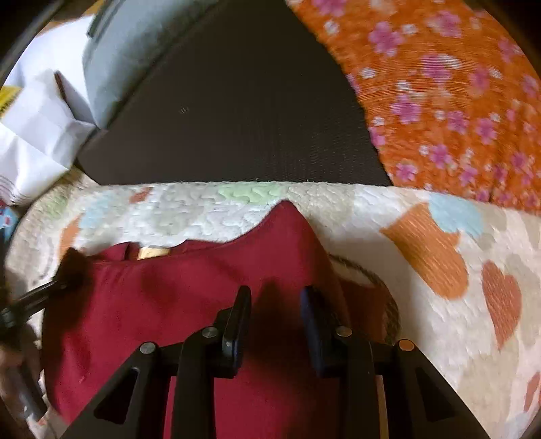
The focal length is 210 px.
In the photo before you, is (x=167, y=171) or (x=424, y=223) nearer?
(x=424, y=223)

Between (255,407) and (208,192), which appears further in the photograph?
(208,192)

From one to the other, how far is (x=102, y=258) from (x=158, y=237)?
0.094m

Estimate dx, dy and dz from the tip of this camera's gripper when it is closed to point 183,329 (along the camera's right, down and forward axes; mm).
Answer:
(-64, 30, 1)

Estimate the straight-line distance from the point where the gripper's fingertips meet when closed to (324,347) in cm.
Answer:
6.4

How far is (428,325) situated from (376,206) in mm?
137

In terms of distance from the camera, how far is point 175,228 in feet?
0.753

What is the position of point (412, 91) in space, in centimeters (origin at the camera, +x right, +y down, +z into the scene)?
(13.5, -14.0, 12.7)

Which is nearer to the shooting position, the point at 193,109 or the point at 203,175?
the point at 193,109

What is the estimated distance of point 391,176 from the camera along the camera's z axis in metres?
0.217

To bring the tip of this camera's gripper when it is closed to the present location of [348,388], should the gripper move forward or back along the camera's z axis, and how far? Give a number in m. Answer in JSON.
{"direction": "back", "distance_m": 0.083}

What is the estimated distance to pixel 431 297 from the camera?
142 mm

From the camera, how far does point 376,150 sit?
197mm

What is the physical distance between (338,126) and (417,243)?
0.145 m

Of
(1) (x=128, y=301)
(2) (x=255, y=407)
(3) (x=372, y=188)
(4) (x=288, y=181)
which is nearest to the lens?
(2) (x=255, y=407)

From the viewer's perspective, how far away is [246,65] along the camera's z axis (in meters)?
0.152

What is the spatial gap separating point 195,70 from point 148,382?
0.265m

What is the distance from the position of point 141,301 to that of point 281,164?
0.698 feet

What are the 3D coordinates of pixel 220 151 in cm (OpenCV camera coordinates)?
(-6.4, -11.1, 24.6)

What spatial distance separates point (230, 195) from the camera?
0.253m

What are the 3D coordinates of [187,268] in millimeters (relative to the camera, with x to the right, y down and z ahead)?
(-70, 26, 165)

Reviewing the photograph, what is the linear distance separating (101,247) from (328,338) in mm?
324

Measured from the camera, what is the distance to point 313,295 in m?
0.098

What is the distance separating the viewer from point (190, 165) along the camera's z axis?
0.899 ft

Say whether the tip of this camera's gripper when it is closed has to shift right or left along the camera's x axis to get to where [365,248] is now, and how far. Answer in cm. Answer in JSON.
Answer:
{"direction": "right", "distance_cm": 8.8}

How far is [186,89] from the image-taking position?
7.29 inches

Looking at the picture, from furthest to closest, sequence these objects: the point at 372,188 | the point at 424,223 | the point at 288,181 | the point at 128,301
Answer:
the point at 288,181, the point at 372,188, the point at 424,223, the point at 128,301
